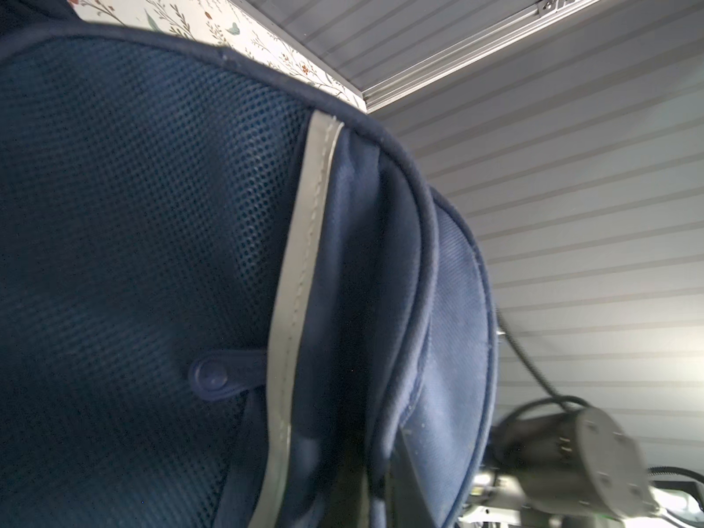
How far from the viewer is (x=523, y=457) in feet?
0.663

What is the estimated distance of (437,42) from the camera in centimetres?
63.3

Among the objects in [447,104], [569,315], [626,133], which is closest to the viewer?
[626,133]

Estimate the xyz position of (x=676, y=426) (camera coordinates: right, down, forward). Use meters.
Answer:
(0.641, 0.299, 0.537)

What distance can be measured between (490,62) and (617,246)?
45.5 cm

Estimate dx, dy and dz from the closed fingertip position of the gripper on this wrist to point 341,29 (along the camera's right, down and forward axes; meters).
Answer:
(-0.024, -0.462, 0.465)

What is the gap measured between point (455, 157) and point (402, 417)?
0.724 metres

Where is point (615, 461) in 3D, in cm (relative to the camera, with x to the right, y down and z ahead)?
(16.9, 11.8, 17.7)

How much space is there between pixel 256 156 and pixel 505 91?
73.9cm

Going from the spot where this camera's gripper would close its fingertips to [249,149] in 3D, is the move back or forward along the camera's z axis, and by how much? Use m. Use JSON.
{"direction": "back", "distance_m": 0.017}

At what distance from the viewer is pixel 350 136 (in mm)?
80

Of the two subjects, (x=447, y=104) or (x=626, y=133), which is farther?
(x=447, y=104)

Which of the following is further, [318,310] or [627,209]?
[627,209]

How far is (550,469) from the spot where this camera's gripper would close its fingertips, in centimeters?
17.1

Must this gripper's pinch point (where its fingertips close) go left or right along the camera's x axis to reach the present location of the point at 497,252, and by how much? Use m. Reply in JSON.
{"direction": "right", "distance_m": 0.339}

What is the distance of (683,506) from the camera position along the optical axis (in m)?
0.274

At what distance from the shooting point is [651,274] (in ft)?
1.740

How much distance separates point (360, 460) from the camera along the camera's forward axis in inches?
2.92

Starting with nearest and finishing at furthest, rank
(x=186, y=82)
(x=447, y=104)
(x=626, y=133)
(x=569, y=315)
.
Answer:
1. (x=186, y=82)
2. (x=626, y=133)
3. (x=569, y=315)
4. (x=447, y=104)

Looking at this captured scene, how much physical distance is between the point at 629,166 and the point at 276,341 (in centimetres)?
73.8

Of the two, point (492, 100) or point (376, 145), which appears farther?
point (492, 100)

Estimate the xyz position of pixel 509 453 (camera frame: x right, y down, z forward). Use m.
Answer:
(0.118, 0.133, 0.213)

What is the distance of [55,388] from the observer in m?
0.083

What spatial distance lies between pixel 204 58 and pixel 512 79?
0.742 m

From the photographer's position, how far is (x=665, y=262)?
0.518 meters

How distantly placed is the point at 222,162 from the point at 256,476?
81 mm

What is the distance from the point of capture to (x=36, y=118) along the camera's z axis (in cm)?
7.9
